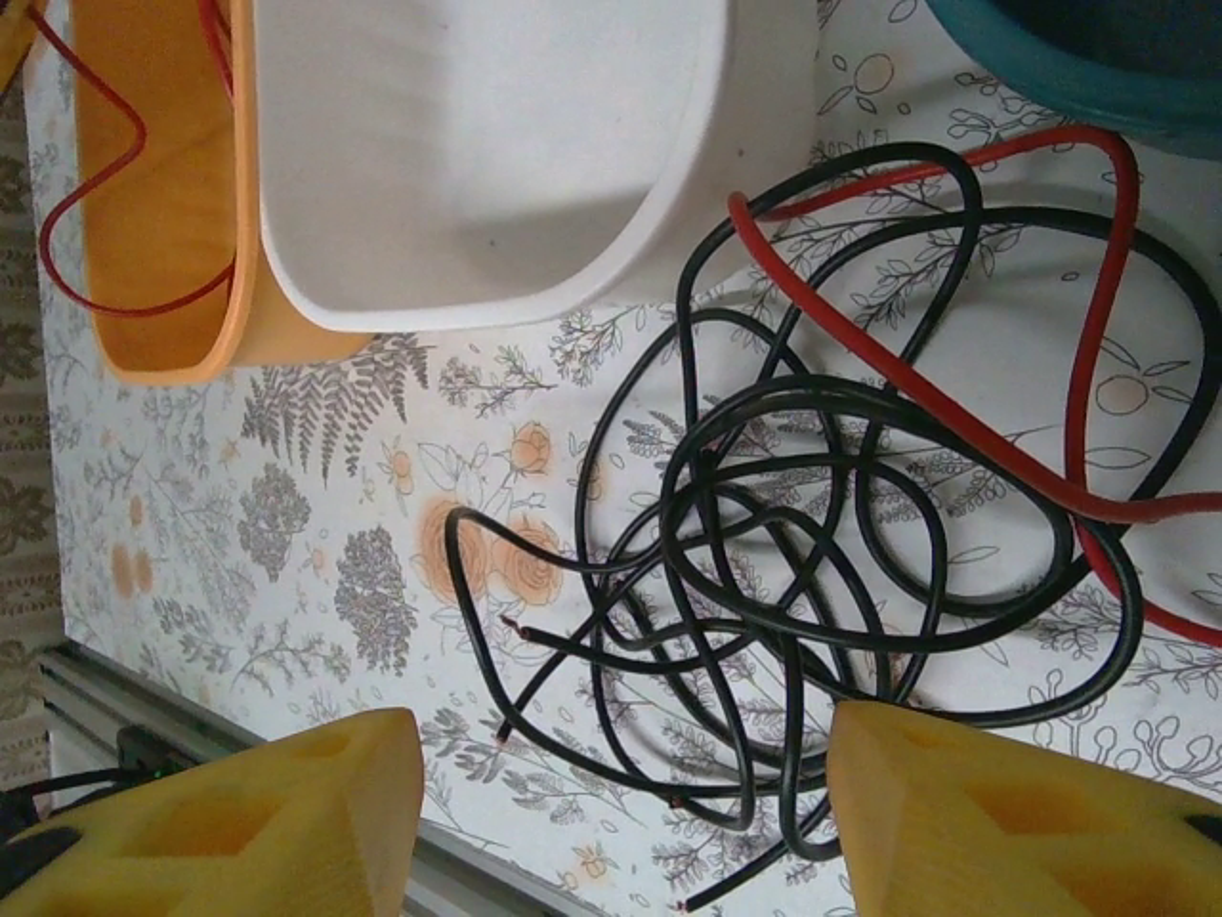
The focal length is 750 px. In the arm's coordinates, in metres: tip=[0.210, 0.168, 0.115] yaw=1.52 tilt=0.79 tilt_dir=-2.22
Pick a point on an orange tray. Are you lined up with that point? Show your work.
Orange tray: at (172, 218)
Where the gripper would land if it went straight down: (839, 633)
Error right in the picture ≈ -0.314 m
Error up in the picture ≈ 0.143 m
Picture right, in the arm's axes = (cos(yaw), sin(yaw)) = (cos(1.52), sin(1.52)) = (0.051, 0.999)
Picture up, in the arm's axes = (-sin(yaw), cos(yaw)) = (-0.999, 0.051)
Move = error right × picture right + error up × picture up = -0.314 × (0.051, 0.999) + 0.143 × (-0.999, 0.051) = (-0.159, -0.306) m
New position = tip + move = (0.210, 0.168) + (-0.159, -0.306) = (0.051, -0.138) m
Length of the move = √((-0.159)² + (-0.306)²) = 0.345 m
Lined up (within 0.02 m)? 0.345 ≥ 0.02, so no
